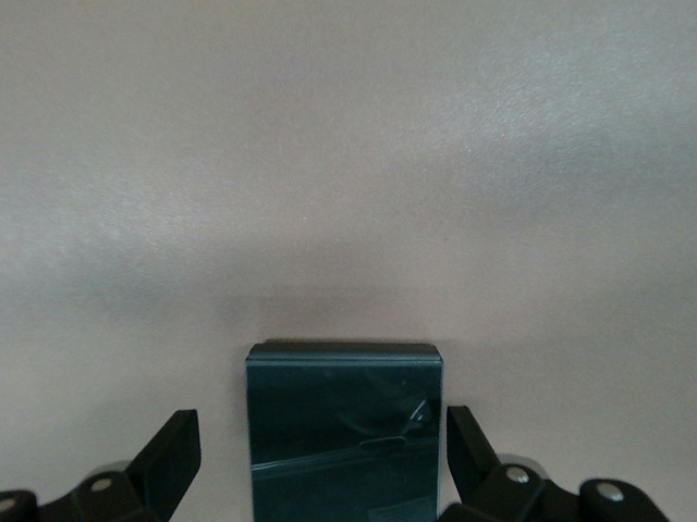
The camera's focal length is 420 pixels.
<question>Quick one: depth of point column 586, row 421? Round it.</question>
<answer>The camera is 6 in from point column 586, row 421.</answer>
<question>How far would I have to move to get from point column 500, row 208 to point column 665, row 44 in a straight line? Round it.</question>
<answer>The distance is about 3 in.</answer>
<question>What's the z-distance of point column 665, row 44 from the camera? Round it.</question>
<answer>Around 6 in.</answer>
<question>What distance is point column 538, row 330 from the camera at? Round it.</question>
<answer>Looks like 6 in.</answer>
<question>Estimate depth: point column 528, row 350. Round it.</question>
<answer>That's 6 in.</answer>
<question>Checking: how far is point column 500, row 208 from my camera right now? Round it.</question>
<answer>6 in, roughly.</answer>
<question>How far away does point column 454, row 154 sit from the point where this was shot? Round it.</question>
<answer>6 in.</answer>
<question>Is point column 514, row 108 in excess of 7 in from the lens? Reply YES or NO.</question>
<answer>NO</answer>
